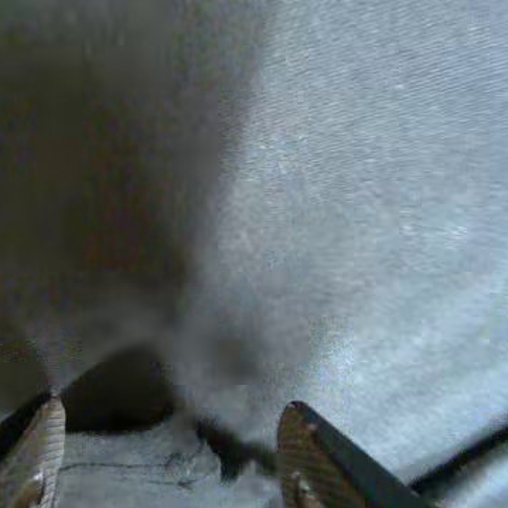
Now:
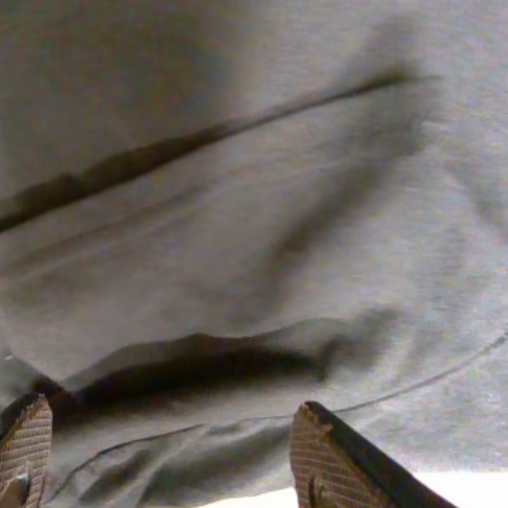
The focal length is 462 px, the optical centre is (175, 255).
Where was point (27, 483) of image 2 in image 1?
on the gripper
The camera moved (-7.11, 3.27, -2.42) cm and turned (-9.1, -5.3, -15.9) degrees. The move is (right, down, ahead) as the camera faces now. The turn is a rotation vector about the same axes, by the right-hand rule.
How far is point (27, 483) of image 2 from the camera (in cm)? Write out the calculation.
Same point in image 1: it moves with the camera, so can't triangulate
Depth by eye ≈ 8.6 cm
